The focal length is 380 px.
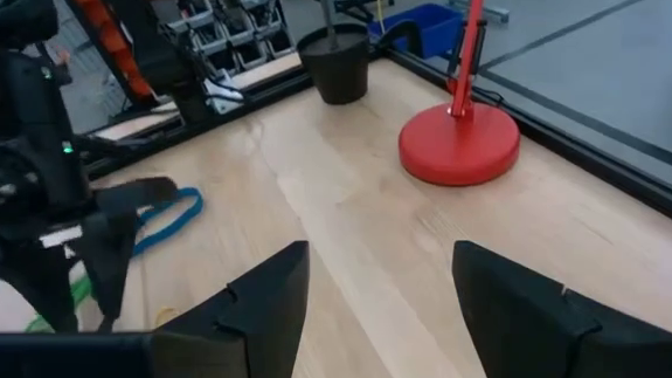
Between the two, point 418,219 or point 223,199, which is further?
point 223,199

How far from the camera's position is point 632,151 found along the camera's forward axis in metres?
1.446

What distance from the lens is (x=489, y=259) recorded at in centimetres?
9.0

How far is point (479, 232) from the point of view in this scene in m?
0.377

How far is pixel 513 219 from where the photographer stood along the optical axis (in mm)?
379

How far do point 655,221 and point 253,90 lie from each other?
0.601 m

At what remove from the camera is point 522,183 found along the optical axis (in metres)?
0.411

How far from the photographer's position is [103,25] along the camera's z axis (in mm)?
2011

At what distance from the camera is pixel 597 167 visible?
0.391 metres

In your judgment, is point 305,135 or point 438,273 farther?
point 305,135

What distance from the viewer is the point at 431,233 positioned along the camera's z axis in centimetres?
38.9

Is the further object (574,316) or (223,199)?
(223,199)

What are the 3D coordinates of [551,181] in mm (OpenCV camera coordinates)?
(233, -8, 404)

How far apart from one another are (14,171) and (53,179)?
23 mm

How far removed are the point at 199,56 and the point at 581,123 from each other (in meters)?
1.648

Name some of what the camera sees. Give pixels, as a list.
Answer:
- blue band (168, 221)

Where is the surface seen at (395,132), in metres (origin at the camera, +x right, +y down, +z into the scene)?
(0.084, -0.079, 0.533)

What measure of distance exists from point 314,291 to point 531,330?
0.314m
